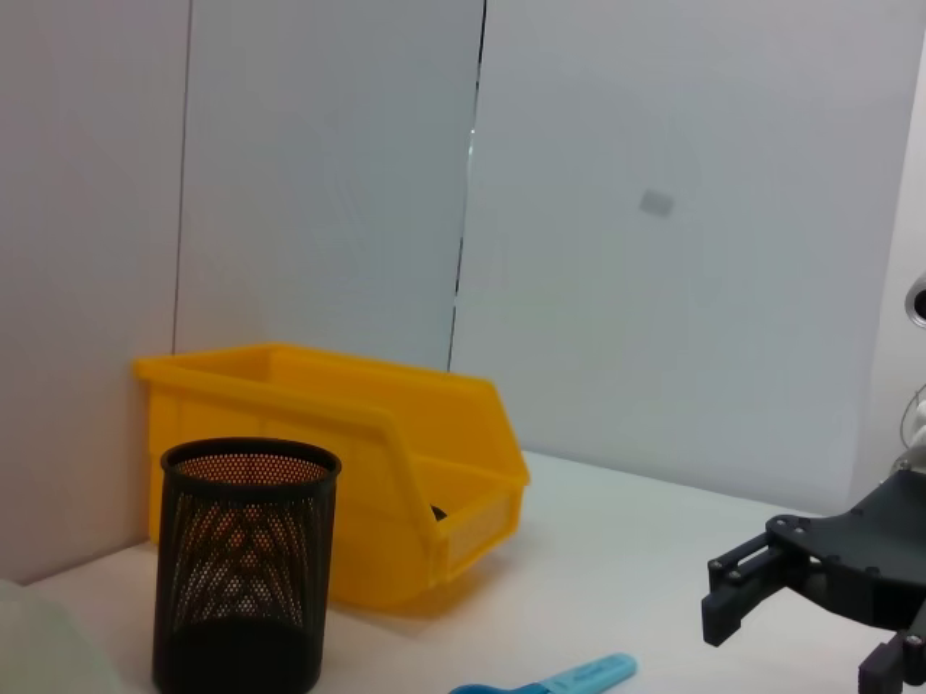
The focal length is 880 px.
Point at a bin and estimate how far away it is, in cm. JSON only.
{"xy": [334, 463], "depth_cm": 42.5}
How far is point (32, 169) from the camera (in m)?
0.47
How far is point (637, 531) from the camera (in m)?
0.70
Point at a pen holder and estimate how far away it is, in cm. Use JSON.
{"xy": [248, 580], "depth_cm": 39.0}
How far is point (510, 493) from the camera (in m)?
0.56
